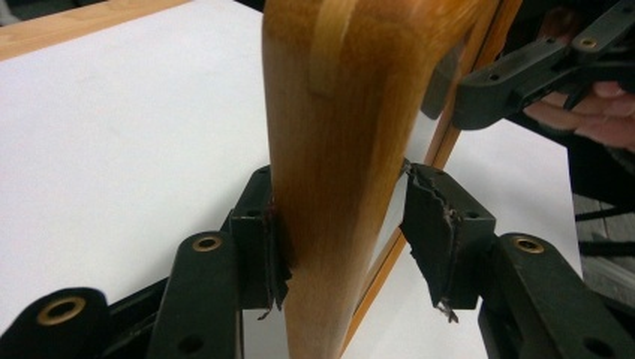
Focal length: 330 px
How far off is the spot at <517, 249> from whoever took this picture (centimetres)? 6.6 centimetres
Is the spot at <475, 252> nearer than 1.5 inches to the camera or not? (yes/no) No
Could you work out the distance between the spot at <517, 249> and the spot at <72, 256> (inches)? 8.4 inches
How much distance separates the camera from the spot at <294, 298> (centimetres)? 9.0 centimetres
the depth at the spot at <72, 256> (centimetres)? 18.1 centimetres
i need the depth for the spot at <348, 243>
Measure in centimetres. 6.9 centimetres
